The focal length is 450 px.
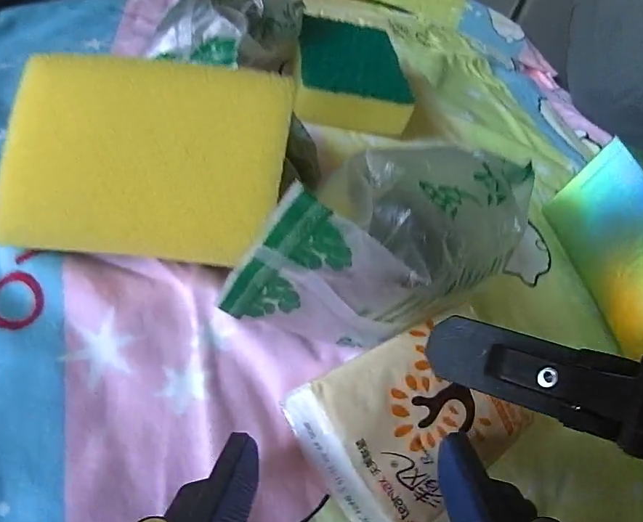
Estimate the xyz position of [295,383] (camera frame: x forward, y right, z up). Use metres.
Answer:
(0.141, -0.009, -0.039)

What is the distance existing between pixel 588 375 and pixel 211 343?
11.0cm

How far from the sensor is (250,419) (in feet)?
0.424

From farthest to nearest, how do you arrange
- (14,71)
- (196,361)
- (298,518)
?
(14,71) → (196,361) → (298,518)

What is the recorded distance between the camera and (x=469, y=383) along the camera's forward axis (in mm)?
110

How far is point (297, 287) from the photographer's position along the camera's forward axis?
12.7cm

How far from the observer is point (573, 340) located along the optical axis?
0.202m

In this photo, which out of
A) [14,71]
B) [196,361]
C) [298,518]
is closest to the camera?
[298,518]

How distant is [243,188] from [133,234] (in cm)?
3.5

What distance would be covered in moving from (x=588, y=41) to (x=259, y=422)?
0.598m

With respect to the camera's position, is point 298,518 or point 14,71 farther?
point 14,71

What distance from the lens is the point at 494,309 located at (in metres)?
0.195

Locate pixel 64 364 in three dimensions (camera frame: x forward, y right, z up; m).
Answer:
(0.120, -0.080, -0.029)

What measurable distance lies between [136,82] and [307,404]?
0.352 ft

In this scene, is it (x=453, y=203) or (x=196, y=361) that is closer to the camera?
(x=453, y=203)

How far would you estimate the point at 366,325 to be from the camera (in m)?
0.127

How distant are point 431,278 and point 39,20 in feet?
1.007

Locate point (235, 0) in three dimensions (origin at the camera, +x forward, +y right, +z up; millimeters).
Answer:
(198, -45, 134)

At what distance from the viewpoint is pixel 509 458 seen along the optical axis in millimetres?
147

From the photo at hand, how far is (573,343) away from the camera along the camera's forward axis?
20.2 cm

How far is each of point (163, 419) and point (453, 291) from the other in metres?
0.091

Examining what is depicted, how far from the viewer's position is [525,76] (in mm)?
478
